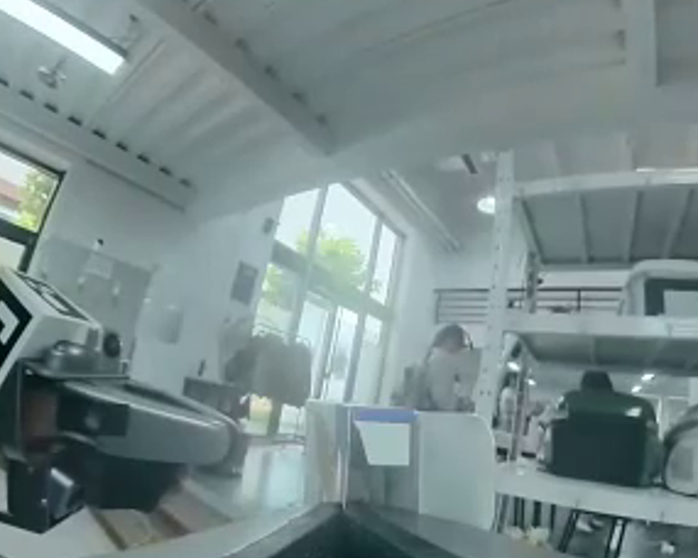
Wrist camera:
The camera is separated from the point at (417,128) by 7.1 feet.
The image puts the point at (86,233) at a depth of 9.6 feet.
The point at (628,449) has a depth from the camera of 2.5 feet.
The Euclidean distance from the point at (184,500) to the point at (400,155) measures 8.8 feet.
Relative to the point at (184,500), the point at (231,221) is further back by 6.5 feet.
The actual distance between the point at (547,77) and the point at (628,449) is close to 6.0 feet.
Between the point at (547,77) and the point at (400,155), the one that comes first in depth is the point at (547,77).
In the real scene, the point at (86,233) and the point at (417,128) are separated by 9.4 feet, point to point.
